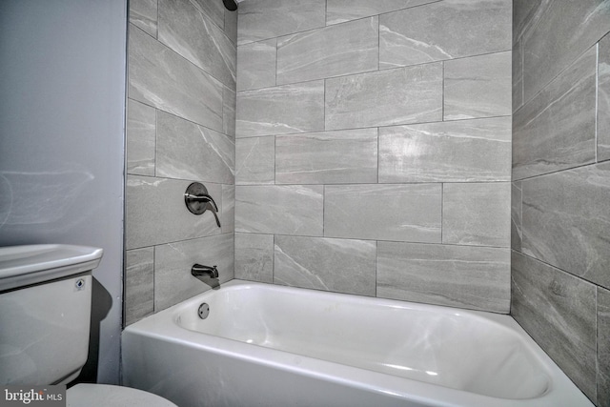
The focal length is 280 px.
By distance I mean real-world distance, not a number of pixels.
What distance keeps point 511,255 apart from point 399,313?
0.59 meters

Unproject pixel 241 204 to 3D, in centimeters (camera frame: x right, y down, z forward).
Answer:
(-42, 1, 185)

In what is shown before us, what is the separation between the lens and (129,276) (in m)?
1.17

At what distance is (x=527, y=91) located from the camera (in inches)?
45.0

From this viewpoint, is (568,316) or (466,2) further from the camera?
(466,2)

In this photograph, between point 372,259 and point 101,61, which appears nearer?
point 101,61

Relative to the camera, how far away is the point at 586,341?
2.48 feet

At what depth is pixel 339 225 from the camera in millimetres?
1601

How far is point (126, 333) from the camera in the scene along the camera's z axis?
1.13m

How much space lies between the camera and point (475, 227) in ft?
4.46

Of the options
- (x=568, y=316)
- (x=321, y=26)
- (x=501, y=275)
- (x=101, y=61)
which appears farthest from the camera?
(x=321, y=26)

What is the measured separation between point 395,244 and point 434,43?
41.9 inches

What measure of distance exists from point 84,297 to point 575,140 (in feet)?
5.26

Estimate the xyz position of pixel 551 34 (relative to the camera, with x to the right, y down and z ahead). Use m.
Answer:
(0.85, -0.58, 0.96)

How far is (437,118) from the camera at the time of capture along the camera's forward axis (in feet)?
4.64

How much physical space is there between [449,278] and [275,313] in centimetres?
97

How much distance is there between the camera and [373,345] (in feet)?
4.68

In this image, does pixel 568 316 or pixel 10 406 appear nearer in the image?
pixel 10 406

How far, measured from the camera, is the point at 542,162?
101 centimetres

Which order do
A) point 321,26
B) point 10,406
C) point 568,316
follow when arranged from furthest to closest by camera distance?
point 321,26 > point 568,316 > point 10,406

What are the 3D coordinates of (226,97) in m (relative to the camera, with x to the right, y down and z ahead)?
(-0.50, -0.68, 1.77)

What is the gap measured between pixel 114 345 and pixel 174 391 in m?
0.32

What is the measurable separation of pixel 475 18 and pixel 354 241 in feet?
4.18
